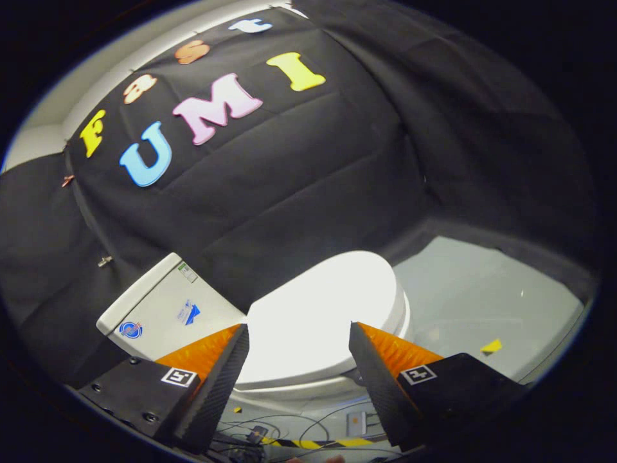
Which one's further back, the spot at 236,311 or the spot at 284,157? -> The spot at 284,157
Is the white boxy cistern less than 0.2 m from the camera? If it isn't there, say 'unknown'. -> No
